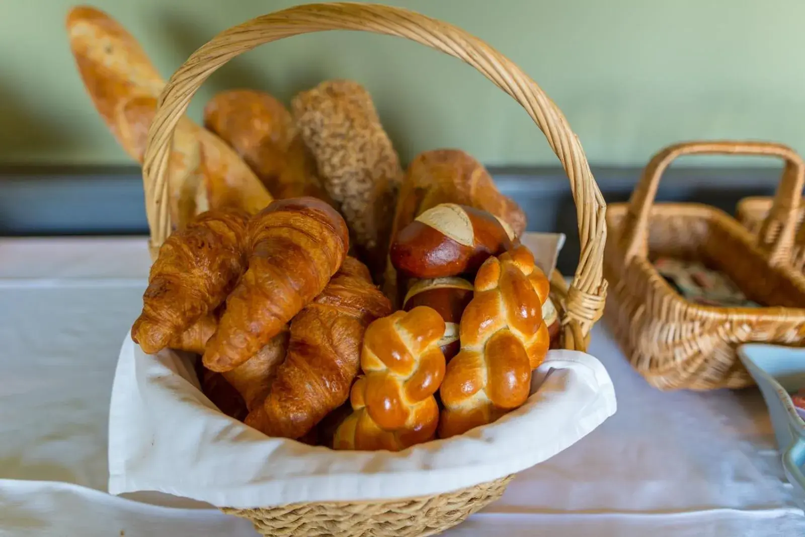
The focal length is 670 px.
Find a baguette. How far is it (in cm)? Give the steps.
Position in the image: (136, 112)
Opposite edges: (67, 17), (252, 213)
Span in pixels = sqrt((252 - 67)**2 + (213 - 17)**2) = 270 px
Actual span ~ 23.3 cm
Distance = focal length * actual span / span in pixels = 670 * 23.3 / 270 = 57.8 cm
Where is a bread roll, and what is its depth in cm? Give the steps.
Position in the image: (352, 161)
Opposite edges: (325, 82), (382, 274)
Span in pixels = sqrt((382 - 325)**2 + (274 - 82)**2) = 200 px
Actual span ~ 17.0 cm
Distance = focal length * actual span / span in pixels = 670 * 17.0 / 200 = 57.0 cm
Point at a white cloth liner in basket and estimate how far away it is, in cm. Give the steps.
Position in the image: (310, 473)
Opposite edges: (108, 445), (612, 413)
Span in pixels = sqrt((612 - 108)**2 + (445 - 413)**2) = 505 px
Actual span ~ 28.4 cm
Distance = focal length * actual span / span in pixels = 670 * 28.4 / 505 = 37.7 cm
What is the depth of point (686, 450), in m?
0.500
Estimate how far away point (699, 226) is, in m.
0.679
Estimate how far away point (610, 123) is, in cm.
73.7
